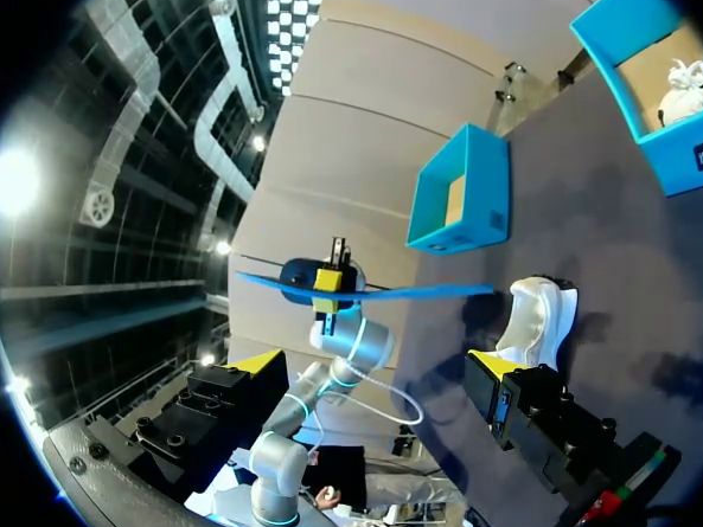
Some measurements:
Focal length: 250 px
Input: Give me the range from the camera to the spot at pixel 419,326. (in m) Digits only.
Output: 0.93
Input: Camera-to-shoe at 538,315 range, in m? Digits only.
Output: 0.30
Input: distance camera the spot at pixel 413,126
(in m) Digits only.
Output: 1.87
Input: From where this photo was taken, how far away is the spot at pixel 176,286, in m? Digits only.
Output: 4.85
Input: If I'm looking through this camera, how far away is the spot at pixel 486,424, in m? Digits only.
Output: 0.41
Input: What's the camera's distance to the spot at pixel 374,226, in m? Digits only.
Output: 2.00
Input: Say how far the shoe at 538,315 is from the spot at pixel 486,424. (in m) Digits only.
Output: 0.30
